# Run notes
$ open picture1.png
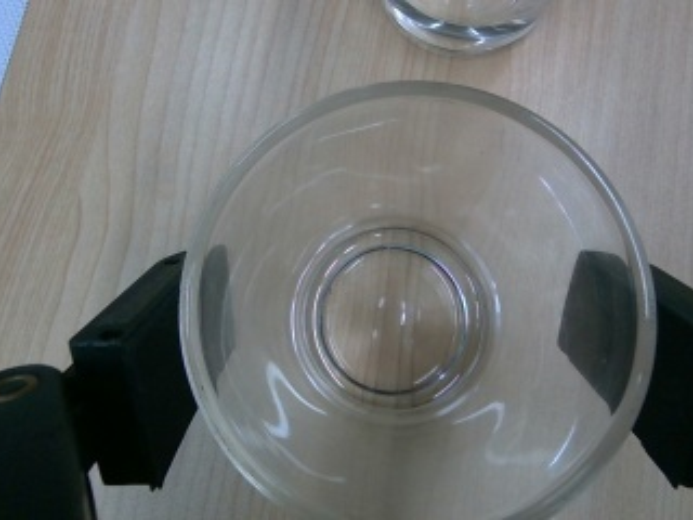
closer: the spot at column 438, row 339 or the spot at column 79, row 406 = spot at column 79, row 406
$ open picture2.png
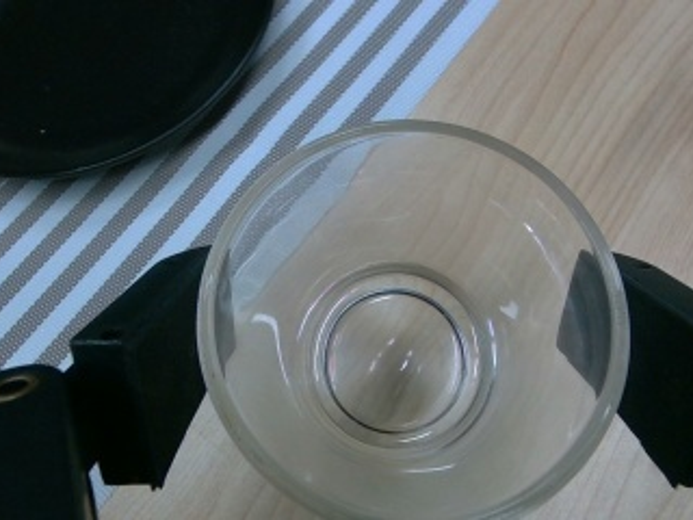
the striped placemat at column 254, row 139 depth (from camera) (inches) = 9.8
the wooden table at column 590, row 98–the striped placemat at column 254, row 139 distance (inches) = 6.9
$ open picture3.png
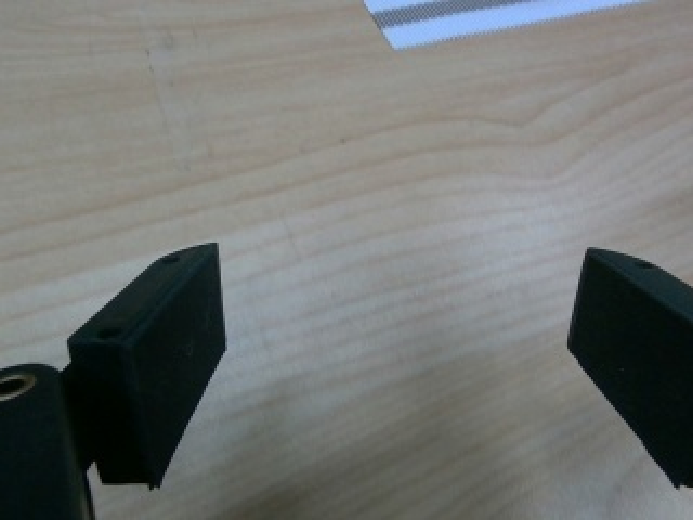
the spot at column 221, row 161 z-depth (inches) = 6.3
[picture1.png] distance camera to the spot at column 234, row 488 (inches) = 5.9
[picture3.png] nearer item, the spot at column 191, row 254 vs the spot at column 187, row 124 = spot at column 191, row 254
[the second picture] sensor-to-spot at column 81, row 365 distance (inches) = 2.6
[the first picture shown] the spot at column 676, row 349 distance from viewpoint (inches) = 2.8
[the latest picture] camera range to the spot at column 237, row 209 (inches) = 5.9
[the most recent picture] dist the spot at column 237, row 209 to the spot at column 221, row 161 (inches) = 0.8
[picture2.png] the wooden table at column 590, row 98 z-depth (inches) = 9.3
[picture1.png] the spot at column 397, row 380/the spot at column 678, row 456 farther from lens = spot at column 397, row 380
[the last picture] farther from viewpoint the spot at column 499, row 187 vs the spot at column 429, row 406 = spot at column 499, row 187
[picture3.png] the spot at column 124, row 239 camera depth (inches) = 5.6
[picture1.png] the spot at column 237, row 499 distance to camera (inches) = 5.9
